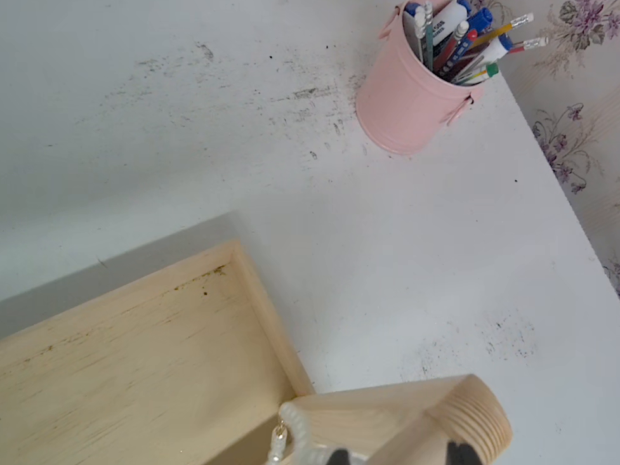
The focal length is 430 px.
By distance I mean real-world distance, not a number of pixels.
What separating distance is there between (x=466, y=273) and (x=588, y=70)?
0.31 metres

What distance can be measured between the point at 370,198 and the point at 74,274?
0.24 m

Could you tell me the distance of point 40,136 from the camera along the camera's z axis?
0.37 m

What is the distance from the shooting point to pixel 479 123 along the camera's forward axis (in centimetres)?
48.6

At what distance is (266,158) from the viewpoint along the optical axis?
40.6cm

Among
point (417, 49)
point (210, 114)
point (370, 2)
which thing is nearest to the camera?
point (417, 49)

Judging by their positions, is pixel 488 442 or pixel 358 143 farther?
pixel 358 143

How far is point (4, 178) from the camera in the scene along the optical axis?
35.5cm

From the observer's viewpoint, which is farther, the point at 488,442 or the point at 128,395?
the point at 128,395

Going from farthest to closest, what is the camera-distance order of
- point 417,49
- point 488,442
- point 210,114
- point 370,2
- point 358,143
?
point 370,2
point 358,143
point 210,114
point 417,49
point 488,442

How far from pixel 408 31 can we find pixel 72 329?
319 millimetres

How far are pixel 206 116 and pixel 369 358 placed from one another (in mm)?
244

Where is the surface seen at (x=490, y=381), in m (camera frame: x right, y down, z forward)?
(0.174, 0.135, 0.385)

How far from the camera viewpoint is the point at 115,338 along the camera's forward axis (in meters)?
0.33

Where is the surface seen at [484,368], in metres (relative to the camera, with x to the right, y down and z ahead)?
(0.169, 0.124, 0.388)

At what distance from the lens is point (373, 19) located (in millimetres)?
495

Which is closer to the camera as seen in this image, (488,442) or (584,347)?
(488,442)

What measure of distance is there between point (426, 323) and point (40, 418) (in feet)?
0.93

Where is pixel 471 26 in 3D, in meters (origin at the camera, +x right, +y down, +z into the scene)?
(0.144, -0.173, 0.357)

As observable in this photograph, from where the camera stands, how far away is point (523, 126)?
0.50 meters

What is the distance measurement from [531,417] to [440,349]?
0.11 metres

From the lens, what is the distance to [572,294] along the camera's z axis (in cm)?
43.9

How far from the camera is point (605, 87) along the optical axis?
0.46 meters
